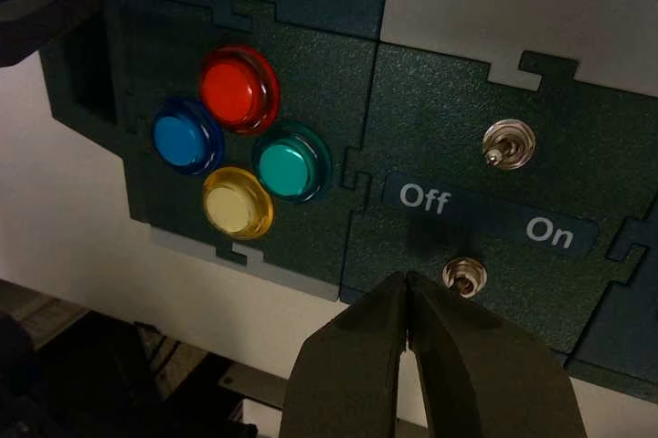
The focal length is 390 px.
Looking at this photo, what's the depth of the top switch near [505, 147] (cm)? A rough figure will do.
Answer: 13cm
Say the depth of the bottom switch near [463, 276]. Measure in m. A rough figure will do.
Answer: 0.15m
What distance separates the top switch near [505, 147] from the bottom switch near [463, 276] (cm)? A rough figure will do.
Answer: 5cm
